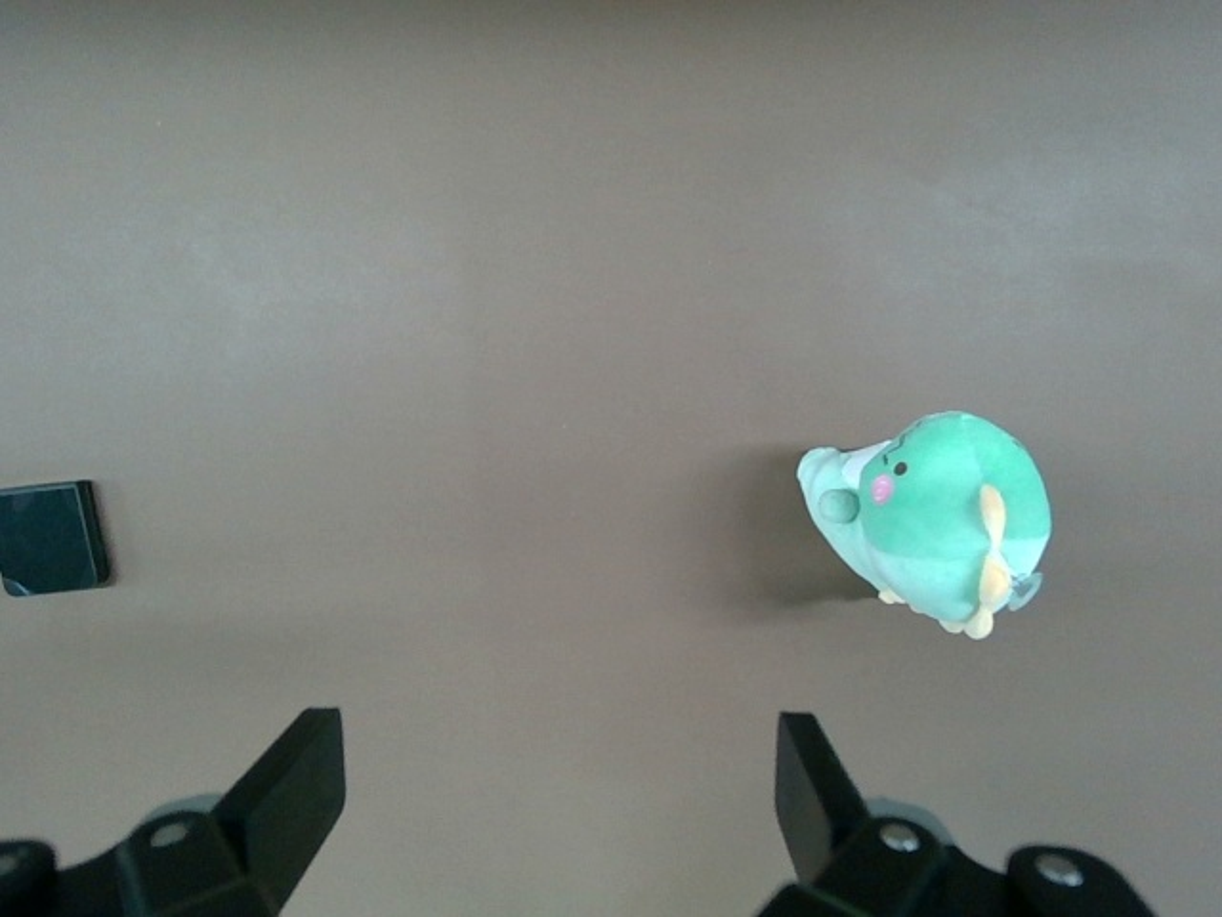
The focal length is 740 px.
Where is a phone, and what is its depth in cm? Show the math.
Position in the image: (48, 537)
Edges: (47, 483), (58, 593)
Span in the image = √((58 − 47)² + (593 − 483)²) = 111 px
True span ≈ 8.7 cm
Distance from the camera = focal length × true span / span in the image = 740 × 8.7 / 111 = 58.0 cm
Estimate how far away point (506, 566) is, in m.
0.59
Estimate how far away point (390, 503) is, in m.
0.58
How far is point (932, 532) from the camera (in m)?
0.41
